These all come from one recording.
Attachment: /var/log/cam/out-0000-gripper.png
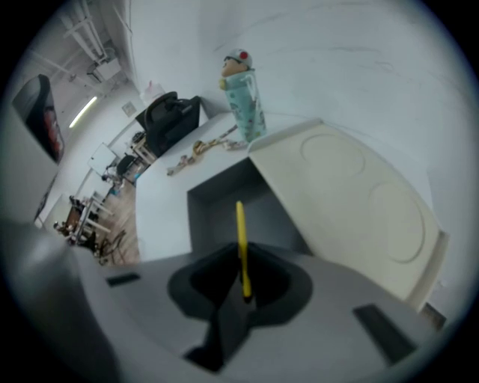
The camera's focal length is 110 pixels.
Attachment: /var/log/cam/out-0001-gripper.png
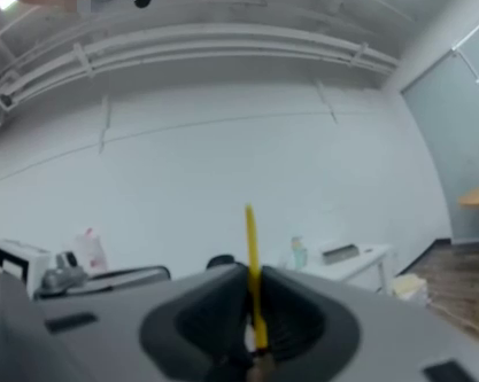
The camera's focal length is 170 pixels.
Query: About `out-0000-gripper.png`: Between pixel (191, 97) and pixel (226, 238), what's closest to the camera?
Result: Pixel (226, 238).
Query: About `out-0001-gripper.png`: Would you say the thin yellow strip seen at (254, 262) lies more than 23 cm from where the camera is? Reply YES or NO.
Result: NO.
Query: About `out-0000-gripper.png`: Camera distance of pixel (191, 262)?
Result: About 6.5 cm.
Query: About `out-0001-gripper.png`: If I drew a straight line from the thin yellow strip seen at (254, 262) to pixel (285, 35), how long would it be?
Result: About 195.7 cm.
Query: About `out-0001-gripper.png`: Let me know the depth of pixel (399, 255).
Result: About 151.9 cm.
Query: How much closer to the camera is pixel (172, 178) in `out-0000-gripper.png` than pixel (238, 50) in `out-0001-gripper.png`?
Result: 103.5 cm.
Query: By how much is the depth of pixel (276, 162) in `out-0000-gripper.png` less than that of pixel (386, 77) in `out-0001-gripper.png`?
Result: 173.2 cm.
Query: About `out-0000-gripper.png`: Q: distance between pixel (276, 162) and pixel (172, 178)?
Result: About 33.6 cm.
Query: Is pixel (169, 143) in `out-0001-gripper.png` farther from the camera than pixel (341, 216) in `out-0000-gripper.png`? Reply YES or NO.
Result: YES.
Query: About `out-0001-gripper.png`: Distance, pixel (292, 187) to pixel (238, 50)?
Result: About 141.8 cm.
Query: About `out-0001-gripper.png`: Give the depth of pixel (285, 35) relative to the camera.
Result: About 125.7 cm.
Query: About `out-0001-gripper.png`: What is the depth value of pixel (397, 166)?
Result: About 177.7 cm.
